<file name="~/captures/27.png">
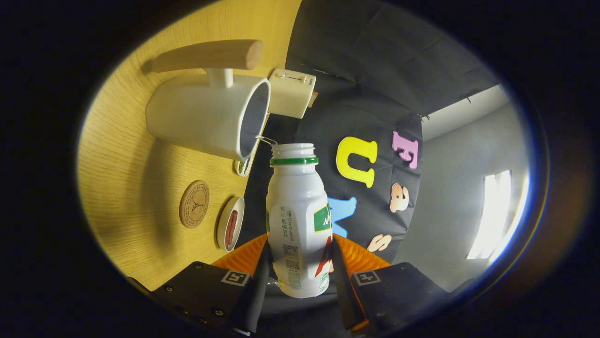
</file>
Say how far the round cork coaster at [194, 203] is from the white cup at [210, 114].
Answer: 6.8 inches
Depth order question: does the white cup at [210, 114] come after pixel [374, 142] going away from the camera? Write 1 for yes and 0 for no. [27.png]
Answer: 0
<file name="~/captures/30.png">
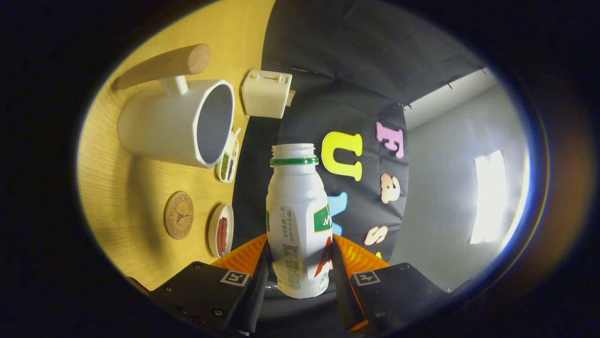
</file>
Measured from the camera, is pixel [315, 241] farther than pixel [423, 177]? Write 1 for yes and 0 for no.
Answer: 0
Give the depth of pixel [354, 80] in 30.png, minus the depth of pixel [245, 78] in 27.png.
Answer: 30.5 inches
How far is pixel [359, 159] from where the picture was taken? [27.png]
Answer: 33.2 inches
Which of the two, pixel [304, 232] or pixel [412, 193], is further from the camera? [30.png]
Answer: pixel [412, 193]
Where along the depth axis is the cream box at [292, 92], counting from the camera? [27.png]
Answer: 17.7 inches
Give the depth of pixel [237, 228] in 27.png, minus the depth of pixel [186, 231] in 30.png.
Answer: 9.6 inches
